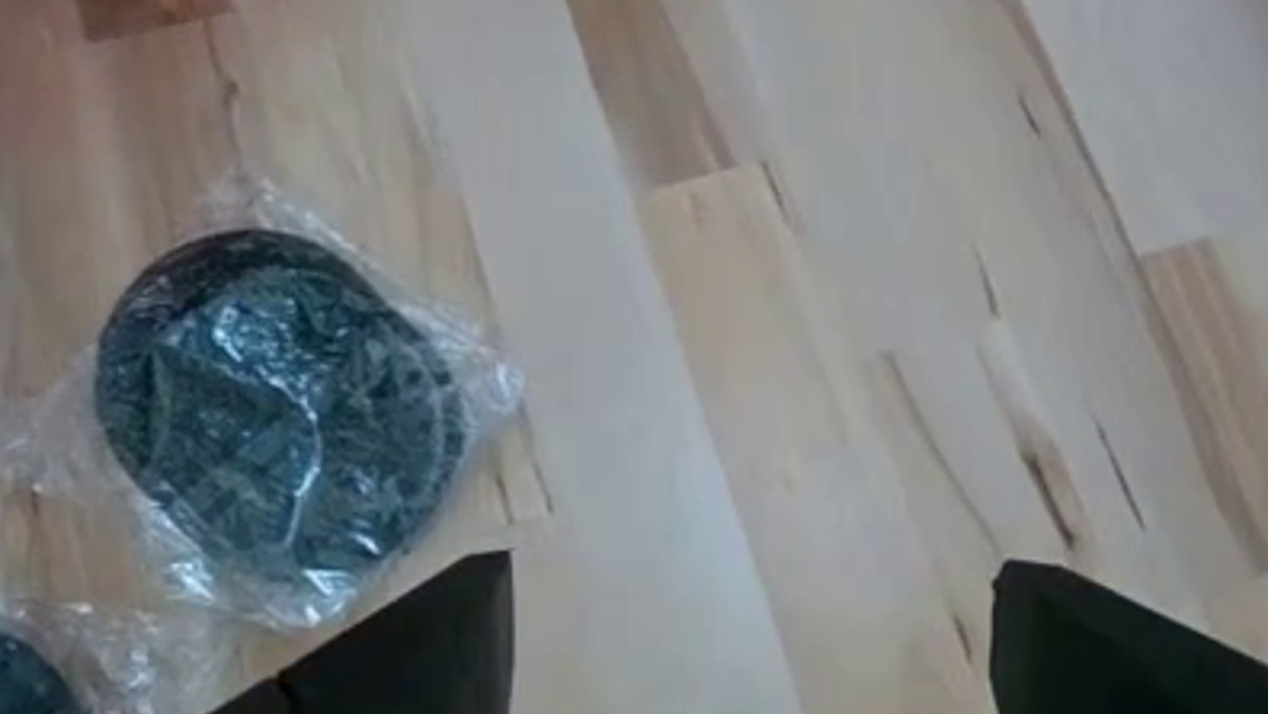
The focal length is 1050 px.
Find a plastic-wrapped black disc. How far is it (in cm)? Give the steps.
Position in the image: (280, 398)
Edges: (170, 514), (383, 302)
Size in pixels = √((383 − 170)² + (514 − 302)²) = 301 px
True size ≈ 7.3 cm
Distance = focal length × true size / size in pixels = 1050 × 7.3 / 301 = 25.5 cm
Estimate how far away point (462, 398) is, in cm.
26.4
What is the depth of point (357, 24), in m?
0.292
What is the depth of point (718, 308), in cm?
27.8
